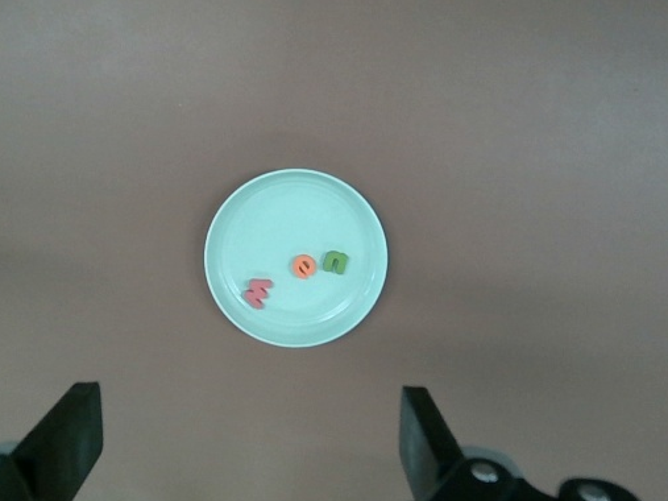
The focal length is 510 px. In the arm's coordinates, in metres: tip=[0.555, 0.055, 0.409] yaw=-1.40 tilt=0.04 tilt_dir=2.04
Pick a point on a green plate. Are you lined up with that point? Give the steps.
Green plate: at (286, 216)
Spot straight below the gripper: (289, 219)
Error right in the image ≈ -0.003 m
Error up in the image ≈ 0.002 m
Image right, in the arm's axes = (cos(yaw), sin(yaw)) = (cos(-1.40), sin(-1.40)) = (0.170, -0.985)
Image up, in the arm's axes = (-sin(yaw), cos(yaw)) = (0.985, 0.170)
Move = error right × image right + error up × image up = -0.003 × (0.170, -0.985) + 0.002 × (0.985, 0.170) = (0.001, 0.003) m
New position = tip + move = (0.555, 0.055) + (0.001, 0.003) = (0.556, 0.058) m
Length of the move = √(0.001² + 0.003²) = 0.003 m
Lined up (within 0.02 m)? 0.003 < 0.02, so yes
